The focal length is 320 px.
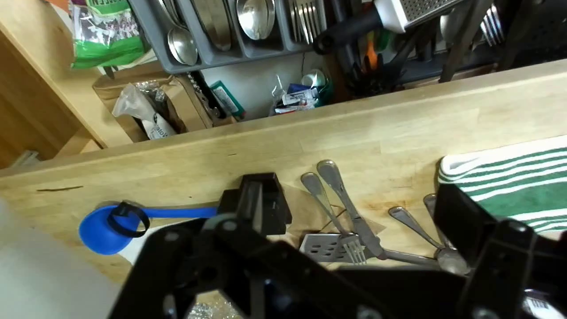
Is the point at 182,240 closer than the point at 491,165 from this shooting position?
Yes

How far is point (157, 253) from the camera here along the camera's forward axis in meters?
0.10

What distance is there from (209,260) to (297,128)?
0.933ft

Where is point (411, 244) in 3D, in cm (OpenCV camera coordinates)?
(19.9, 13.4, 51.7)

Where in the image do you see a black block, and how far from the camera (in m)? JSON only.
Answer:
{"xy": [277, 201], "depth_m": 0.432}

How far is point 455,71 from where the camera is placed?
447 mm

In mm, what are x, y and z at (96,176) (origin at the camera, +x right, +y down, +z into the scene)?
(-278, 22, 477)

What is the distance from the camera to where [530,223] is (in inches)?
16.62

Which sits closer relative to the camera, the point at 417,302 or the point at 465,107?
the point at 417,302

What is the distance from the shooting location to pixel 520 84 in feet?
1.04

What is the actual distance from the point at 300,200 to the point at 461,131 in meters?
0.23

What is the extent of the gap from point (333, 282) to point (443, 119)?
0.32 metres

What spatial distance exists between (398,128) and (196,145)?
0.25 metres

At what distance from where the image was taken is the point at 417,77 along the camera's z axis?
1.521 feet

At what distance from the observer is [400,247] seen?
0.53 metres

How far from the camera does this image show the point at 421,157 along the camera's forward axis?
391 mm

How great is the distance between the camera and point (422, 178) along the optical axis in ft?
1.37

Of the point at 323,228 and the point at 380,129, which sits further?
the point at 323,228
